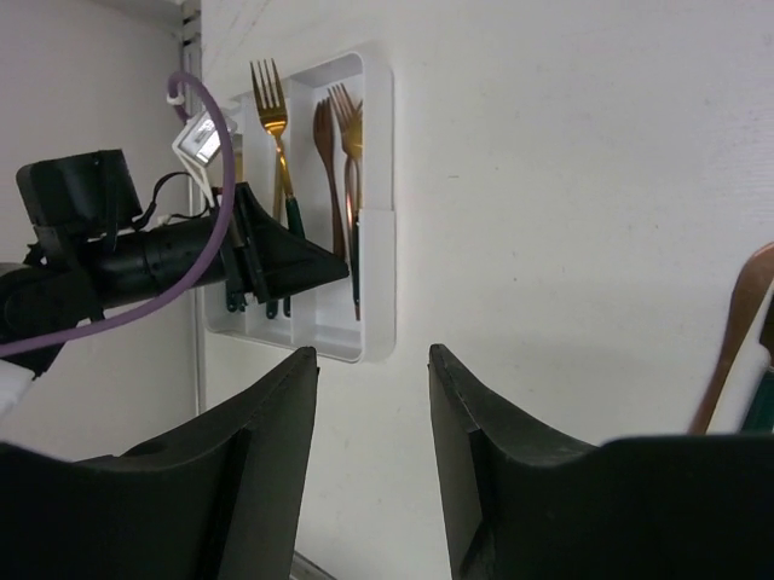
Could you work out how far sideways the hand needs to shift to line up with the utensil near (323, 114)? Answer in a sentence. To line the gripper up with the utensil near (323, 114), it needs to move 5.7 centimeters to the left.
Side of the tray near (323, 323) with respect to the end effector: left or right? Answer in a sentence. For alignment with the tray, the direction of travel is left.
How far does the arm still need to advance before the fingertips are even with the tray? Answer in a sentence. Along the gripper's pointing direction, the tray lies ahead of the fingertips by 21.0 centimeters.
What distance along the pointing axis separates the jaws from the utensil near (323, 114)? Answer in a sentence. The fingertips would draw even with the utensil near (323, 114) after a forward move of 34.8 centimeters.
